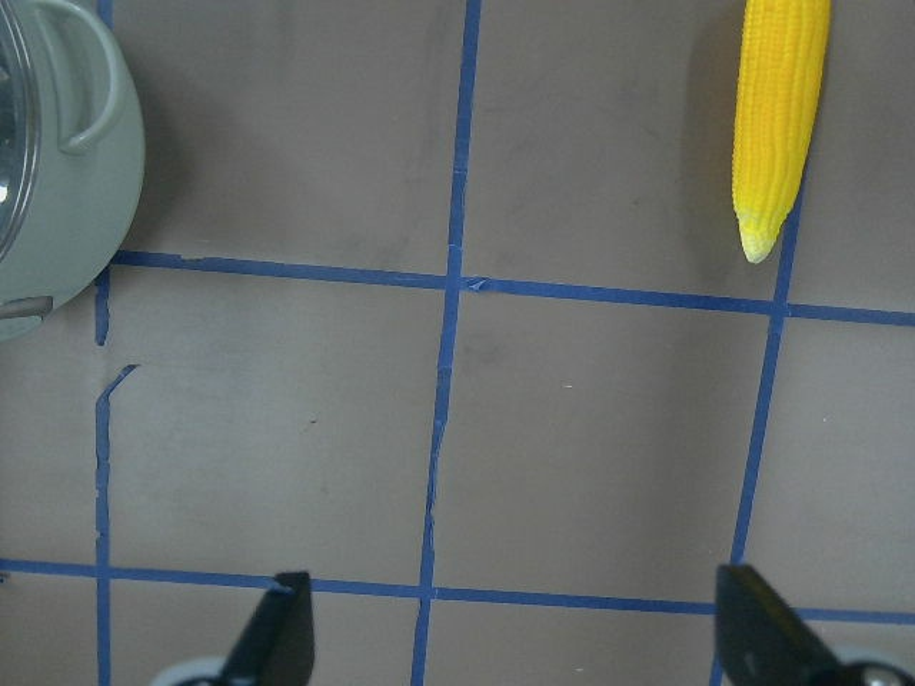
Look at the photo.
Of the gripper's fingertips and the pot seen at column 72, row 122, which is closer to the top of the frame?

The pot seen at column 72, row 122

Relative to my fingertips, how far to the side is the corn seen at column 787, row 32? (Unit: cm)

Right by 18.6 cm

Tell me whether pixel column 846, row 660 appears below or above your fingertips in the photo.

Below

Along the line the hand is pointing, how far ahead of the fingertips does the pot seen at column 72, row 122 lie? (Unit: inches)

7.2 in

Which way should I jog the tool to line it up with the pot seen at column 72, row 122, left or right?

Left

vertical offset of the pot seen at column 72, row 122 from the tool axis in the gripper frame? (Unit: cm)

Up by 15.1 cm

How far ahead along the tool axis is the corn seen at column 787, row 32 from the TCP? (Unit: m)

0.272 m

